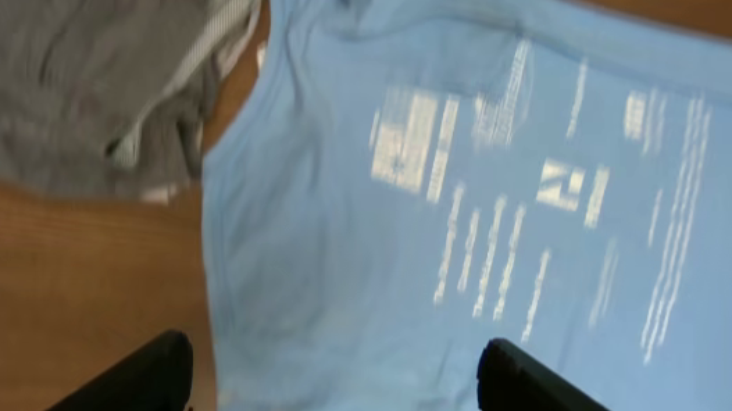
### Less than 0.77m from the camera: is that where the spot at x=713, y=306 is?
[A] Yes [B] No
[A] Yes

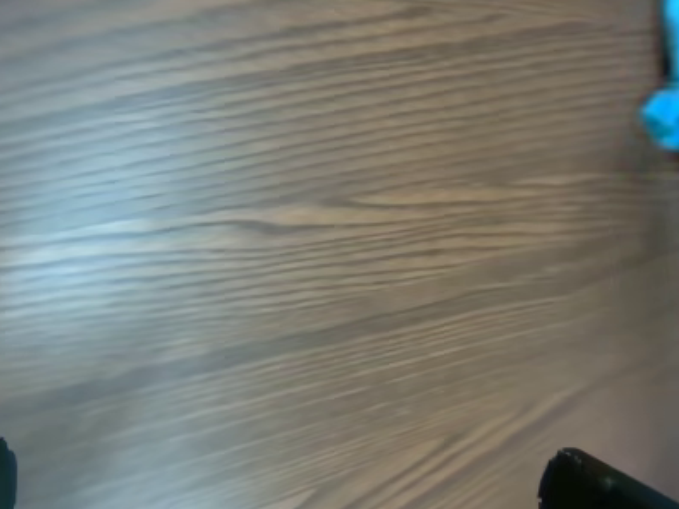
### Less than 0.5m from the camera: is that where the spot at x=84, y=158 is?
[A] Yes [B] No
[A] Yes

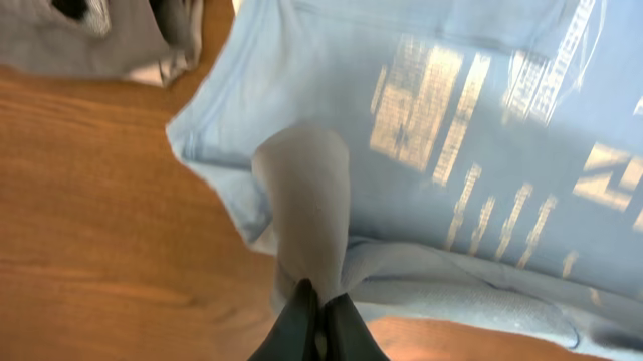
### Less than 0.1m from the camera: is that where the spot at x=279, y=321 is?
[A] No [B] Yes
[B] Yes

